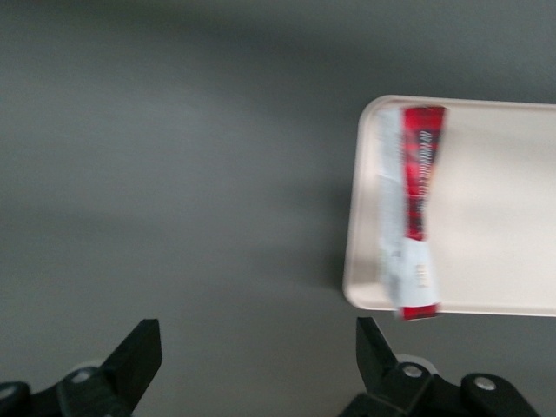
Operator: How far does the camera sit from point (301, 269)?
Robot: approximately 0.436 m
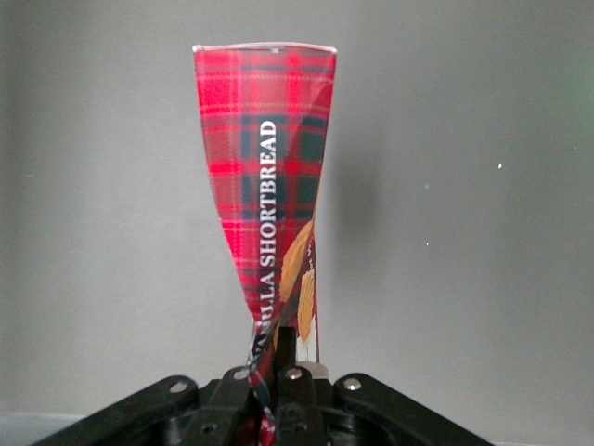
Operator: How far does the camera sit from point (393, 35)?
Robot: approximately 0.472 m
